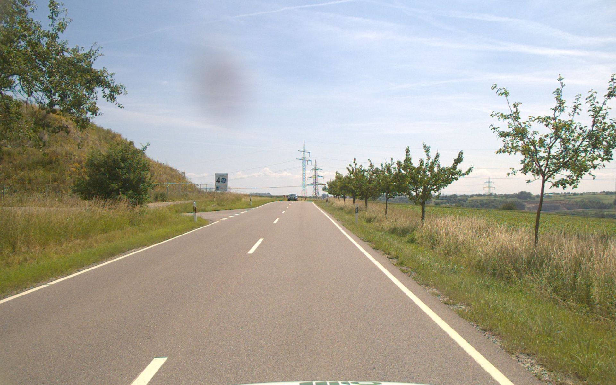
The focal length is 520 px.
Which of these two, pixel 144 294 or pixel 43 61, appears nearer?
pixel 144 294

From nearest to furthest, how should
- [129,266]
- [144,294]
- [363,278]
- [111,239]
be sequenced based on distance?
1. [144,294]
2. [363,278]
3. [129,266]
4. [111,239]

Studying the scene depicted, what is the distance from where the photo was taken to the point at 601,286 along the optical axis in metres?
7.64

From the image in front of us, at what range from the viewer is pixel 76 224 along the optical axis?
52.0 feet

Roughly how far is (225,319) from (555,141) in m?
8.15

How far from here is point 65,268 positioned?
33.8ft

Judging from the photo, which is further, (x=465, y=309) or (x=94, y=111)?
(x=94, y=111)

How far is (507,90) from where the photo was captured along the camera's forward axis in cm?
1237

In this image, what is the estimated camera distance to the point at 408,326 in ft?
19.7

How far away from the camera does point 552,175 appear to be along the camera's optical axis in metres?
13.1

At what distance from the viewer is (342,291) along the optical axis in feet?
26.5

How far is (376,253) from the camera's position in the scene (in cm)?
1360

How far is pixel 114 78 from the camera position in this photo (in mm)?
14221

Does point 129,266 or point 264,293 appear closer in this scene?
point 264,293

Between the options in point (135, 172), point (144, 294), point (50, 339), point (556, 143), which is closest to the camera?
point (50, 339)

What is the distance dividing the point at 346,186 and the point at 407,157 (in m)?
31.0

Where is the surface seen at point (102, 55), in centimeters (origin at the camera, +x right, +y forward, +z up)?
(-607, 1490, 366)

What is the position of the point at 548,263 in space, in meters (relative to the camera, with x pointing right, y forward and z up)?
(4.59, 10.10, -1.38)

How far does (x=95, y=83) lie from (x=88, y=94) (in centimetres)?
82

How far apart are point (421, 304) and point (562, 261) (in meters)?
3.68

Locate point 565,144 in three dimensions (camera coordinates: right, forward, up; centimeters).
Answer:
(555, 1137, 93)

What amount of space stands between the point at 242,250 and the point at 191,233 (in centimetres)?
633

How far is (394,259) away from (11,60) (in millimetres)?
9192
